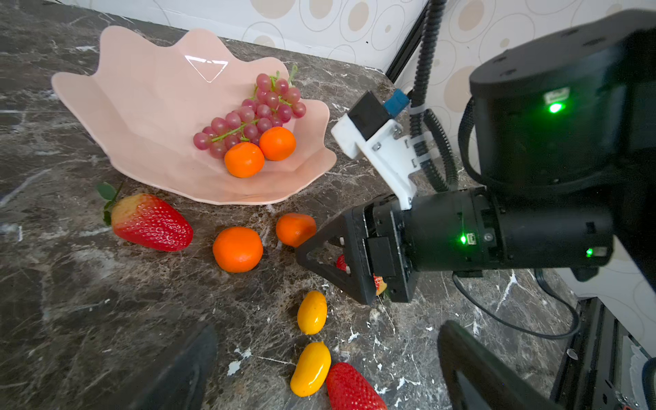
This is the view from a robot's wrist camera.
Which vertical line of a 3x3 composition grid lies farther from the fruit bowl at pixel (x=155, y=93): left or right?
right
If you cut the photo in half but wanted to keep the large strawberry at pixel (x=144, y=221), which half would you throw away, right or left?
right
